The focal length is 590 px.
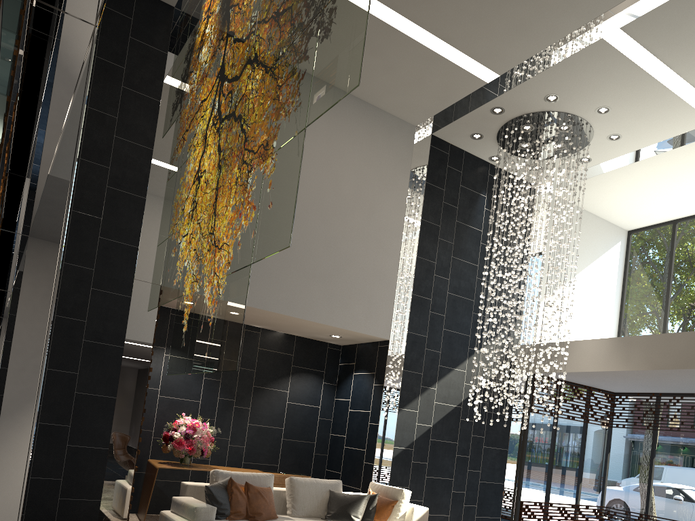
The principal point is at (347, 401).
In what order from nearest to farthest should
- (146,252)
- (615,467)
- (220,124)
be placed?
1. (220,124)
2. (146,252)
3. (615,467)

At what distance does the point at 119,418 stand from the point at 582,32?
6.46 meters

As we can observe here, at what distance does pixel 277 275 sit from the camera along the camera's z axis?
7349 millimetres

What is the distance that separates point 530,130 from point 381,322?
128 inches

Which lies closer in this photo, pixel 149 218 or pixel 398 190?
pixel 149 218

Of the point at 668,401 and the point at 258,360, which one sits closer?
the point at 258,360

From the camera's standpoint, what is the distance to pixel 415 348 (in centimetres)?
853

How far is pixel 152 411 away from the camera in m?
7.83

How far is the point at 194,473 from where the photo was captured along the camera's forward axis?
8.14 metres

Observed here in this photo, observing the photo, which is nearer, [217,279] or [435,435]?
[217,279]

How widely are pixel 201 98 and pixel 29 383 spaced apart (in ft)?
10.5

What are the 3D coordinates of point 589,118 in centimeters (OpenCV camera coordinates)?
(319, -373, 773)

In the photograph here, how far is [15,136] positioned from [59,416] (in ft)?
14.9

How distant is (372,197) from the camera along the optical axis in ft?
26.5

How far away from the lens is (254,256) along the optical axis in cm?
305

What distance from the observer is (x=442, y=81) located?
7.34 m

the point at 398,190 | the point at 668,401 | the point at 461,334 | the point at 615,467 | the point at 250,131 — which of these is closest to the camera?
the point at 250,131

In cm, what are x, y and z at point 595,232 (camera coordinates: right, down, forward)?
(453, -308, 1069)

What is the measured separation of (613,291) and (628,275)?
463mm

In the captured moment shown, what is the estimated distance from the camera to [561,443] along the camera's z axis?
10.3 metres

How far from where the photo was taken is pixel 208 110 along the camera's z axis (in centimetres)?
420

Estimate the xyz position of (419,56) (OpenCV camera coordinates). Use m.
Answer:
(0.85, -4.08, 6.92)

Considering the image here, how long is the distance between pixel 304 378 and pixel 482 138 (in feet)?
14.4
